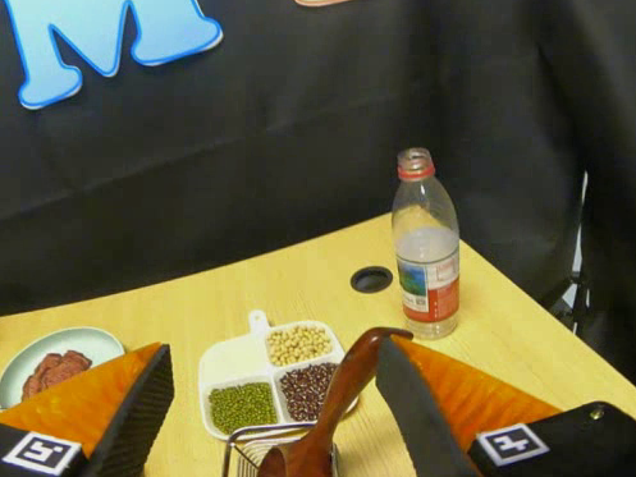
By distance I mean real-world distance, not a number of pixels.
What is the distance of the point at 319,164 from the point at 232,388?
1.495 feet

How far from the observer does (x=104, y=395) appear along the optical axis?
10.2 cm

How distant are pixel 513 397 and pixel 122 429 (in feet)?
0.348

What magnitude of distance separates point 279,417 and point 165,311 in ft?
0.908

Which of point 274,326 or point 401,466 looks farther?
point 274,326

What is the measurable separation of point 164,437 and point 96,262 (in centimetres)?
44.9

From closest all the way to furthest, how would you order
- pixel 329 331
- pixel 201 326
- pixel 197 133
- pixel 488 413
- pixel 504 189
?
pixel 488 413, pixel 329 331, pixel 201 326, pixel 197 133, pixel 504 189

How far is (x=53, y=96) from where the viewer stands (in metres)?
0.530

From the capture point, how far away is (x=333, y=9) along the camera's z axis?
0.588m

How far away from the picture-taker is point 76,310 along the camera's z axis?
23.07 inches

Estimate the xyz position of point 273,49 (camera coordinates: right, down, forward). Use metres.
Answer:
(-0.067, -0.343, 0.597)

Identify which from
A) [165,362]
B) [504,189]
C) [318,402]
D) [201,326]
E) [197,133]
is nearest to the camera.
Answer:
[165,362]

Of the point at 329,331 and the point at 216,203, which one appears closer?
the point at 329,331

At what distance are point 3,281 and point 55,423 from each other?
2.562ft

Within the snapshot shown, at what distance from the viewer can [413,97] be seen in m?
0.688

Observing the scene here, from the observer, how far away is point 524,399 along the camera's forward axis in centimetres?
10.0

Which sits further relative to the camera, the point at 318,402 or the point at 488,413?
the point at 318,402

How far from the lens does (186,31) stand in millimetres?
549

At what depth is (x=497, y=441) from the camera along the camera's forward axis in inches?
3.04

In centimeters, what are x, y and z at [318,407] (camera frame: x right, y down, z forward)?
(0.4, 17.7, 35.3)

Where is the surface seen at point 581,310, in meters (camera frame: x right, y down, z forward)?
(0.574, 0.200, 0.760)

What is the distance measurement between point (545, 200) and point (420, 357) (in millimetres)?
733

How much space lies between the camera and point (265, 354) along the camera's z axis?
0.428 meters
